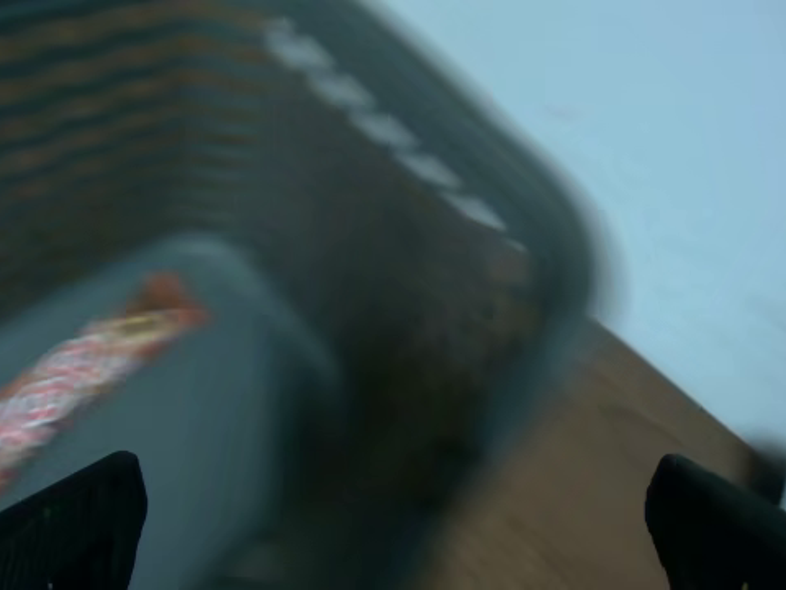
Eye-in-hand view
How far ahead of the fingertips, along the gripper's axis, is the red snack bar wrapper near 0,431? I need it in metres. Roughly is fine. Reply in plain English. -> The forward distance from the fingertips along the approach axis to the red snack bar wrapper near 0,431 is 0.19 m.
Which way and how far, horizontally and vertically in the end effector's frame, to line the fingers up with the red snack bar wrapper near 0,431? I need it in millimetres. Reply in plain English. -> In the gripper's own frame, pointing the fingers straight at the red snack bar wrapper near 0,431 calls for a shift of 244 mm to the left and 149 mm down.
